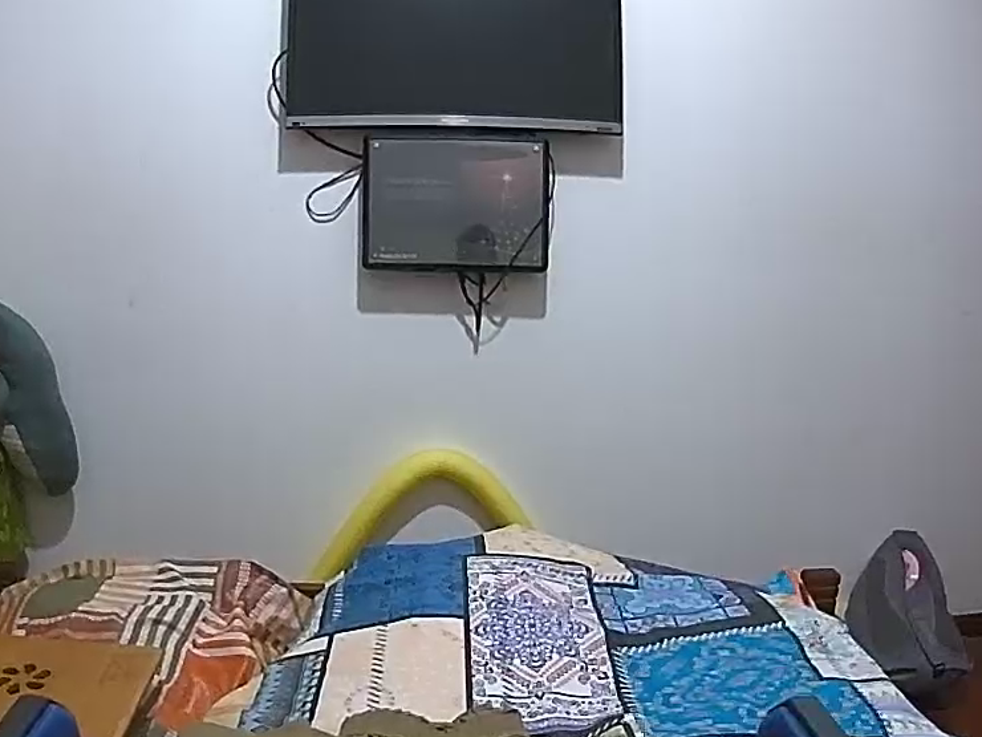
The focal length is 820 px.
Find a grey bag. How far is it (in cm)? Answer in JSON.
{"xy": [901, 608], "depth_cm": 171.4}
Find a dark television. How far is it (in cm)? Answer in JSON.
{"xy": [453, 37], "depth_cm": 157.1}
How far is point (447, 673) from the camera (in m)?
0.90
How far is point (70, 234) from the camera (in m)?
1.73
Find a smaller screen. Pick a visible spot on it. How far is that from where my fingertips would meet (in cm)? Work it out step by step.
Where the fingertips would meet: pixel (417, 688), depth: about 13.1 cm
Smaller screen: pixel (457, 203), depth: about 166.0 cm
Ahead = object depth - fingertip depth = 166.0 - 13.1 = 152.9 cm
Right of the fingertips: about 8.0 cm
Down from the fingertips: about -60.6 cm
Straight-line distance = sqrt(ahead^2 + right^2 + down^2) = sqrt(152.9^2 + 8.0^2 + (-60.6)^2) = 164.7 cm
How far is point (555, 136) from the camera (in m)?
1.68
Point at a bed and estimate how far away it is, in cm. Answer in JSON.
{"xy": [696, 668], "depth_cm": 87.3}
